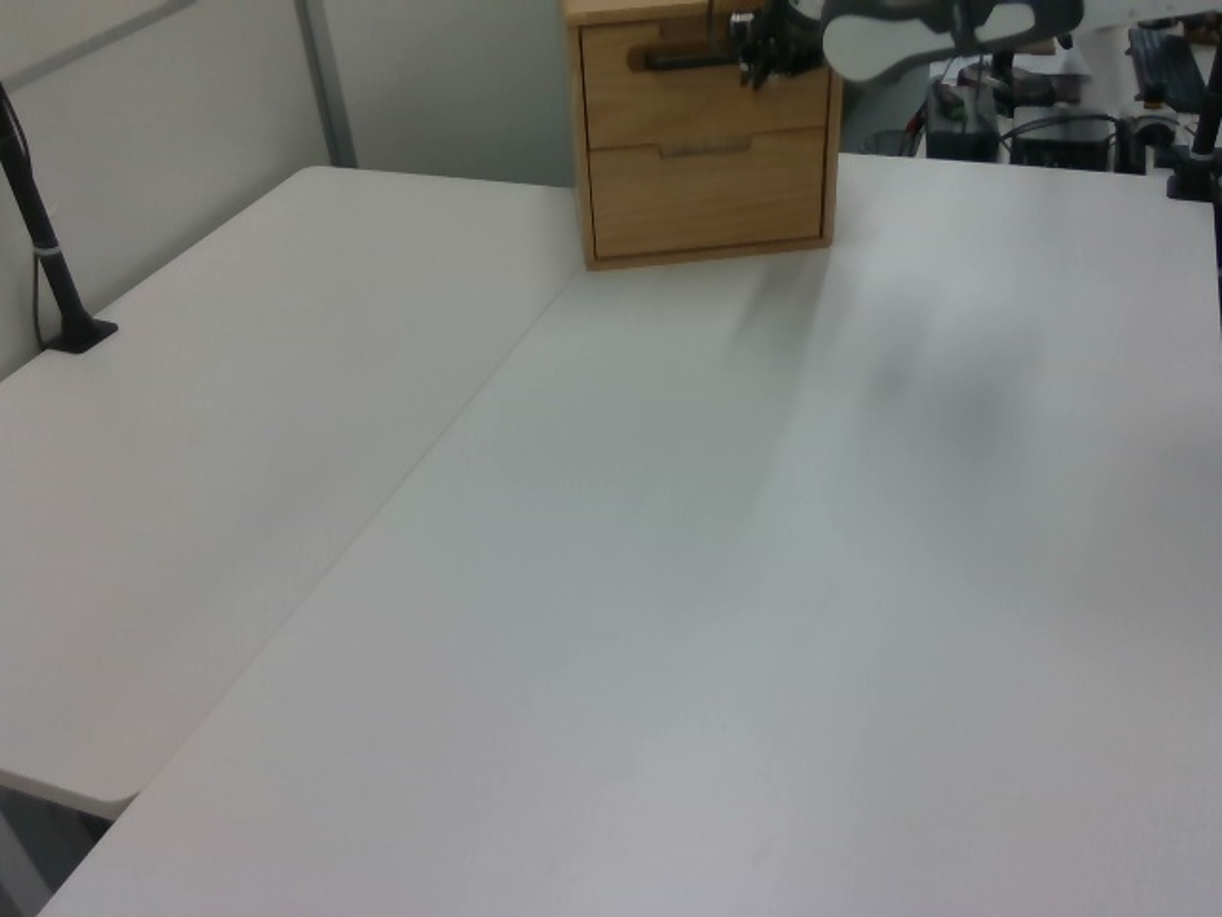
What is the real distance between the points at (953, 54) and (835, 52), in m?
0.12
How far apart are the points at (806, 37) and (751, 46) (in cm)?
10.7
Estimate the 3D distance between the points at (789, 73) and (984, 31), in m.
0.38
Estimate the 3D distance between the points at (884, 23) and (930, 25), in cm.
4.5
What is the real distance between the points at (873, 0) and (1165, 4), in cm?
24.9
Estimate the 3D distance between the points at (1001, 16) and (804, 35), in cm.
30.8
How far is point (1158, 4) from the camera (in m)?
0.96
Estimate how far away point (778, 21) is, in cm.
126.9
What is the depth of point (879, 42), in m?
1.08
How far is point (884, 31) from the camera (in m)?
1.07
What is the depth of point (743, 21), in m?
1.31
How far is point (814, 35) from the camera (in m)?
1.27
